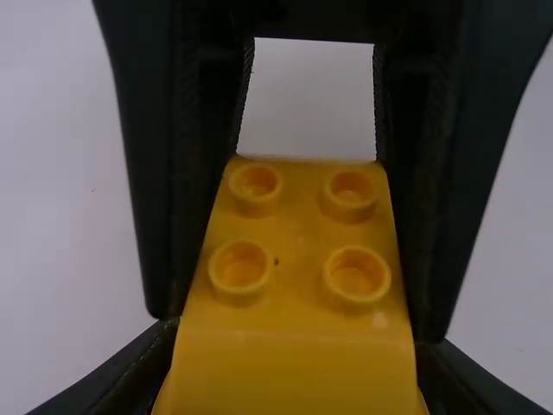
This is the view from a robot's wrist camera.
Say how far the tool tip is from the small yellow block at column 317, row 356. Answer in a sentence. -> The Euclidean distance from the gripper fingertips to the small yellow block at column 317, row 356 is 1.7 in.
